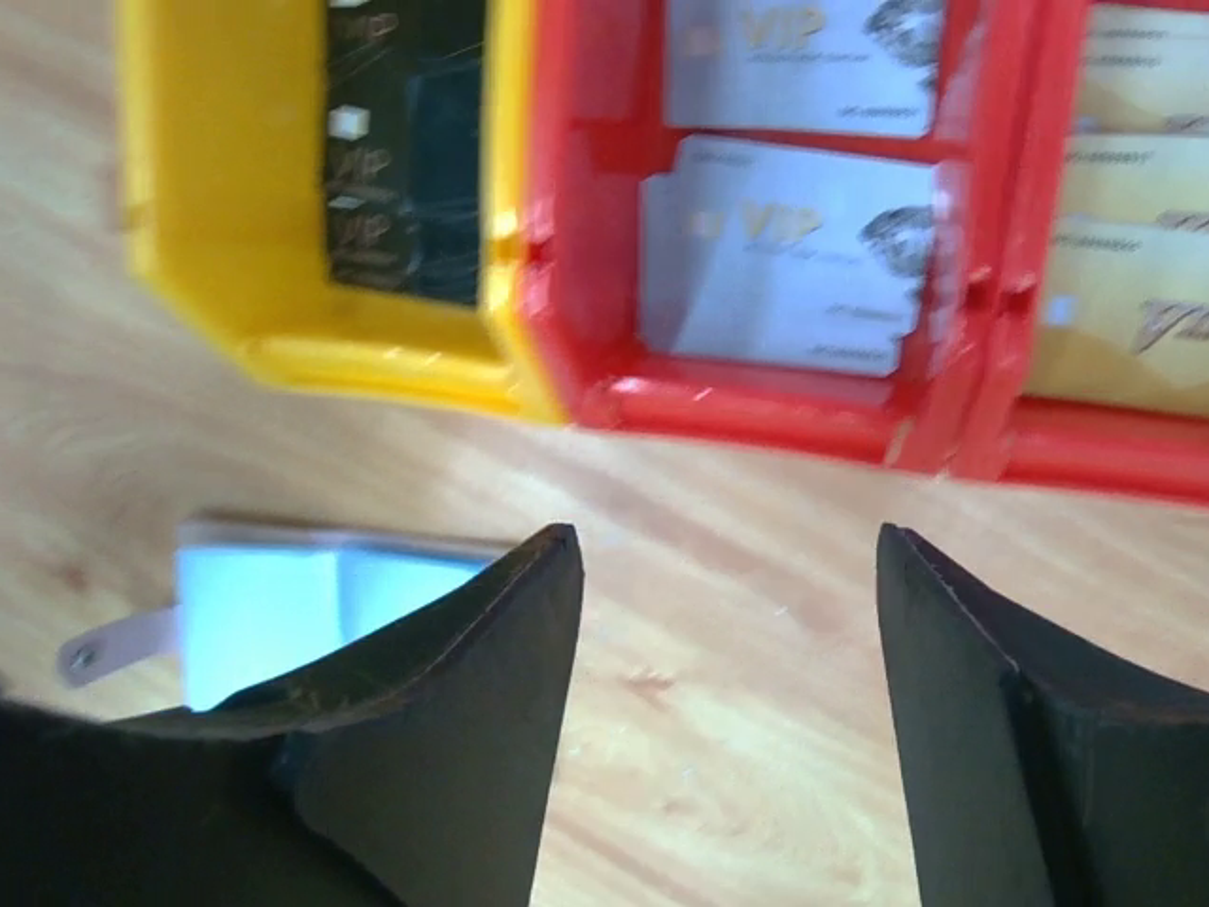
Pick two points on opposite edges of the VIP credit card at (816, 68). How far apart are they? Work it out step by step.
Physical span ≈ 8.7 cm
Endpoints: (665, 68), (937, 68)
Span in pixels = 937 - 665 = 272 px
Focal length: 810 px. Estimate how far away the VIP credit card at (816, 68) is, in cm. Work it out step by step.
Depth = focal length * physical span / span in pixels = 810 * 8.7 / 272 = 25.9 cm
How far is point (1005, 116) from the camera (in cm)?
18.6
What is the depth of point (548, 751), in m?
0.123
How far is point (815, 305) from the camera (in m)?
0.272
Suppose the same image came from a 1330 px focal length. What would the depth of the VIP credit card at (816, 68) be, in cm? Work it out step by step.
Depth = focal length * physical span / span in pixels = 1330 * 8.7 / 272 = 42.5 cm
